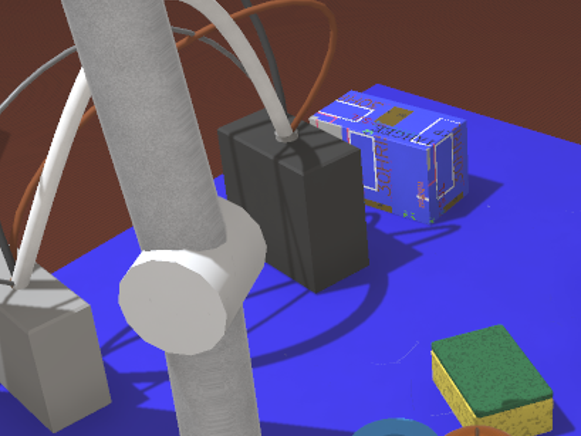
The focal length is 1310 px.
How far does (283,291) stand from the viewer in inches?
43.58

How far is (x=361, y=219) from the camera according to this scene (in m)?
1.099

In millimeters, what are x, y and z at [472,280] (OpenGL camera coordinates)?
(152, -52, -1094)

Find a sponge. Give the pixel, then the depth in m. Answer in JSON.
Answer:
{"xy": [492, 382], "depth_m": 0.919}

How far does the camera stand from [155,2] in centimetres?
68.7

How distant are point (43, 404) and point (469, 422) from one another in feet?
1.019

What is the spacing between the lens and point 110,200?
289.0 centimetres

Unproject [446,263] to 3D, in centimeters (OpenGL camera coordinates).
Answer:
(13.4, -3.9, -112.0)

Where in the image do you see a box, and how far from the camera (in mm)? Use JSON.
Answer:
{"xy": [402, 154], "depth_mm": 1155}

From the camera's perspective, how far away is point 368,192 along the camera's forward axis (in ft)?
3.951

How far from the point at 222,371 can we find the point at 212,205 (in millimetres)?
108

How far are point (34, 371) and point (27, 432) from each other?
0.060m

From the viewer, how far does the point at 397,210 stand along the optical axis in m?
1.192

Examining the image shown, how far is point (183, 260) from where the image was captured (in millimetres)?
733

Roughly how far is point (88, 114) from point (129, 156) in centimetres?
27.7

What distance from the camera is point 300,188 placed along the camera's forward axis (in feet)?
3.441
